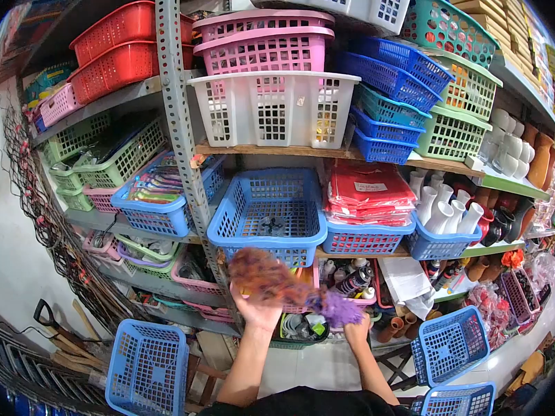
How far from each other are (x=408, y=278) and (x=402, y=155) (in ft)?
2.120

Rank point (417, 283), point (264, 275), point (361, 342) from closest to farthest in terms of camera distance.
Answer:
point (264, 275), point (361, 342), point (417, 283)

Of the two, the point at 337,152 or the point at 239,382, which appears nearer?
the point at 239,382

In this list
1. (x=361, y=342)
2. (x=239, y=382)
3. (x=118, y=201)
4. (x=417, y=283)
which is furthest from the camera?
(x=417, y=283)

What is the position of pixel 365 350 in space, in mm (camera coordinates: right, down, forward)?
(212, 340, 390)

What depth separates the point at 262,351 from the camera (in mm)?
347

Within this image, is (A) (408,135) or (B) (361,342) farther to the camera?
(B) (361,342)

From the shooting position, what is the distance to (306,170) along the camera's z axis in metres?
0.846

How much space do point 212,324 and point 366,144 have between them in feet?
4.767

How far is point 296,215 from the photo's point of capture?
806 millimetres

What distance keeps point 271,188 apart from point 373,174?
0.402 m

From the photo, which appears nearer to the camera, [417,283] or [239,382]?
[239,382]

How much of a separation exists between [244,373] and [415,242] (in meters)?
0.624

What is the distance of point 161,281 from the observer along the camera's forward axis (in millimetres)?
948

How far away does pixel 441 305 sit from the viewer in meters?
1.020

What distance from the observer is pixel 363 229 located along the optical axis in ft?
1.844

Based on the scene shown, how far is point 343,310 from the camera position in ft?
1.278

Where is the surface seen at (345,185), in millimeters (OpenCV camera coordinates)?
(205, -69, 615)

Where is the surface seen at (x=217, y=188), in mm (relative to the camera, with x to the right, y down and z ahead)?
(-229, -74, 791)

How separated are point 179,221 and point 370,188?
22.20 inches

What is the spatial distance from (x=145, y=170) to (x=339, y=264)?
0.934 meters

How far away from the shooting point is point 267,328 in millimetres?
361

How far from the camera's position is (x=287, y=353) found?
4.127 ft
